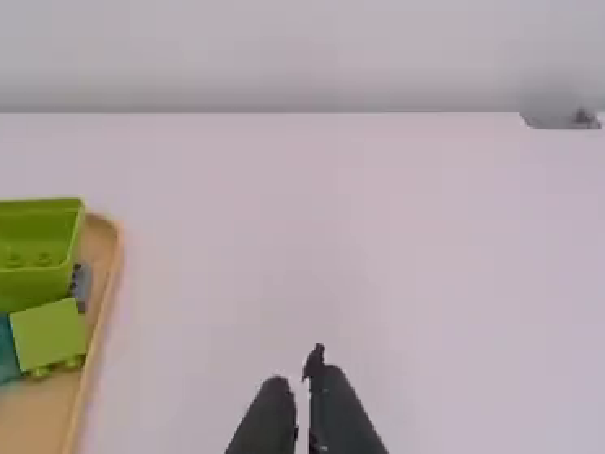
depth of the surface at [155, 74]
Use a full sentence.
The photo places the surface at [155, 74] at a depth of 0.567 m.

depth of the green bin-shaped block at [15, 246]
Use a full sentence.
The photo places the green bin-shaped block at [15, 246] at a depth of 0.370 m.

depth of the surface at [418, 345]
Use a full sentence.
The photo places the surface at [418, 345] at a depth of 0.352 m.

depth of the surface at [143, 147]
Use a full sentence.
The photo places the surface at [143, 147] at a depth of 0.511 m.

